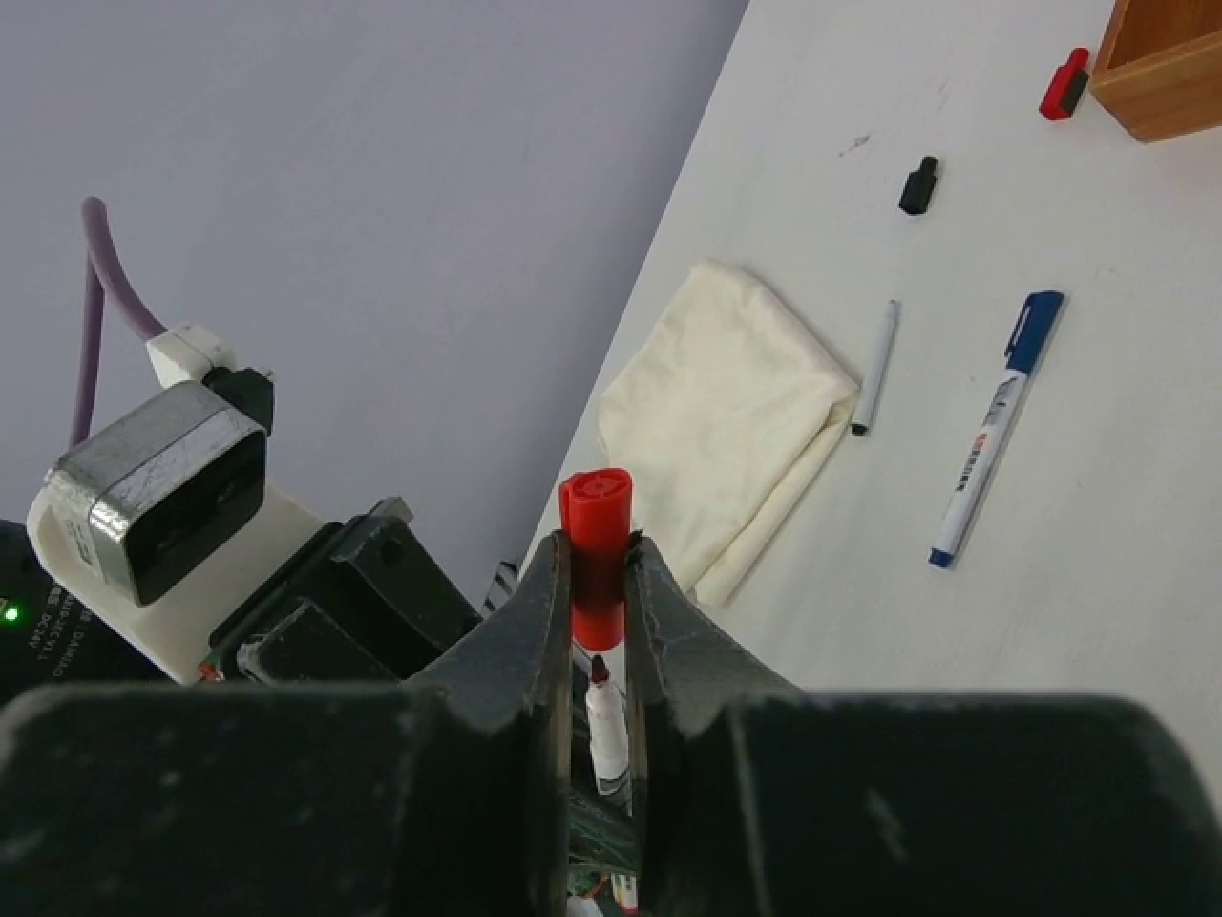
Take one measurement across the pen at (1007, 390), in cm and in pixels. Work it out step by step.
Physical span: about 13.8 cm
Opposite edges: (937, 566), (1047, 293)
Span in the image = sqrt((1047 - 937)^2 + (566 - 293)^2) = 294 px
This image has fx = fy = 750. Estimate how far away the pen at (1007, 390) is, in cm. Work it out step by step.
Distance from the camera = focal length * physical span / span in the image = 750 * 13.8 / 294 = 35.2 cm
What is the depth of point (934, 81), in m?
0.475
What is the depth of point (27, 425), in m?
0.623
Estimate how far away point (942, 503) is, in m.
0.368
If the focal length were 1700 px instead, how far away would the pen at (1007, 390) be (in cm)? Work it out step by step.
Distance from the camera = focal length * physical span / span in the image = 1700 * 13.8 / 294 = 79.8 cm
